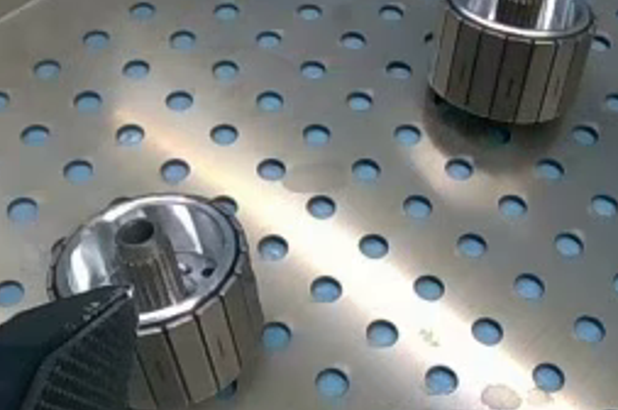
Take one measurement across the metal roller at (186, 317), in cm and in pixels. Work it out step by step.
Physical size ≈ 4.4 cm
Edges: (110, 206), (231, 383)
Size in pixels = √((231 - 110)² + (383 - 206)²) = 214 px
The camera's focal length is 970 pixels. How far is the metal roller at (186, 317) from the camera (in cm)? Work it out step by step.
Distance = focal length × physical size / size in pixels = 970 × 4.4 / 214 = 19.9 cm
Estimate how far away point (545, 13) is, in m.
0.24
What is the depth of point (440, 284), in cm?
21.8
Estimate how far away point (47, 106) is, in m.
0.24
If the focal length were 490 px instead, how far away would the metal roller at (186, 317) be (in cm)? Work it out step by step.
Distance = focal length × physical size / size in pixels = 490 × 4.4 / 214 = 10.1 cm
